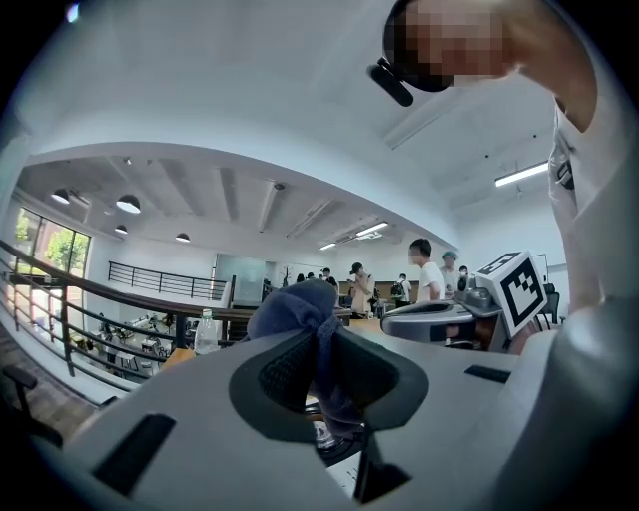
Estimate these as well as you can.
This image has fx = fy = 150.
How much distance separates the camera from the cloth at pixel 291,308? Answer in cm. Digits only.
Answer: 10
Calculate the distance from point 331,178 to the cloth at pixel 291,308. Answer in cm. Digits only.
Answer: 148
Relative to the camera, is point 331,132 farther off than point 191,167? Reply YES or NO.
Answer: NO
Can you tell how far point 200,307 is from the camera? Answer in cm. Digits only.
Answer: 78
Point 406,164 farther than point 331,178 by? Answer in cm. Digits only.
Answer: 85
